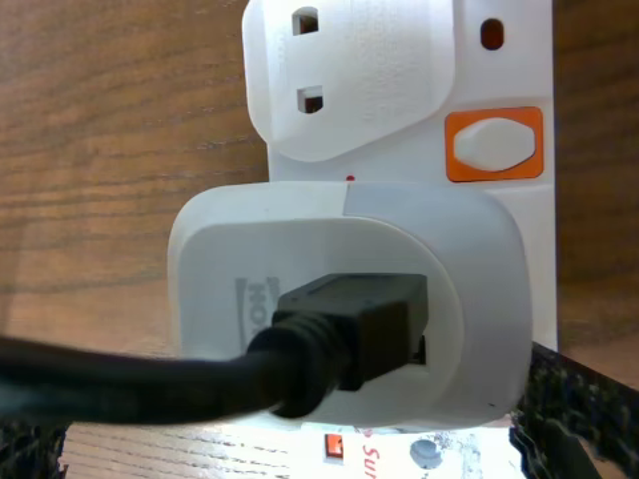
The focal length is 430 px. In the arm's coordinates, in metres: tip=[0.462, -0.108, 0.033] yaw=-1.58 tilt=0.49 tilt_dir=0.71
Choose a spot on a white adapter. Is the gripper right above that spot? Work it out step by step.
White adapter: at (264, 237)
Going straight down, the gripper lands at: (314, 336)
Gap right in the picture ≈ 0.005 m, after correcting for the viewing angle (in raw pixels, the point is left of the landing spot)
Gap up in the picture ≈ 0.036 m
Picture right, in the arm's axes = (cos(yaw), sin(yaw)) = (cos(-1.58), sin(-1.58)) = (-0.009, -1.000)
Picture up, in the arm's axes = (-sin(yaw), cos(yaw)) = (1.000, -0.009)
Move = gap right × picture right + gap up × picture up = 0.005 × (-0.009, -1.000) + 0.036 × (1.000, -0.009) = (0.036, -0.005) m
Goal = tip + move = (0.462, -0.108) + (0.036, -0.005) = (0.498, -0.113) m
Distance to move = √(0.036² + (-0.005)²) = 0.036 m
Lined up (within 0.02 m)? 0.036 ≥ 0.02, so no
